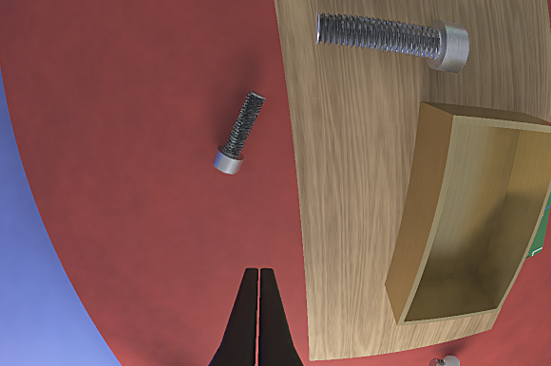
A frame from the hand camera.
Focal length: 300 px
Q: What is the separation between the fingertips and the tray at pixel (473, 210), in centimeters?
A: 18.8 cm
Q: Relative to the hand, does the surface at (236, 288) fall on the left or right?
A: left
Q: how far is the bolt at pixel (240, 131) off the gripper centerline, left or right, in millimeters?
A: left: 13 mm
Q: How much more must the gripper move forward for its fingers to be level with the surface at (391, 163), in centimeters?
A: 9.2 cm
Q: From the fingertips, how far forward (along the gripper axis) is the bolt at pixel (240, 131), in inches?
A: 3.4 in
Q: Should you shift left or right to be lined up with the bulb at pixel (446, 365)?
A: right
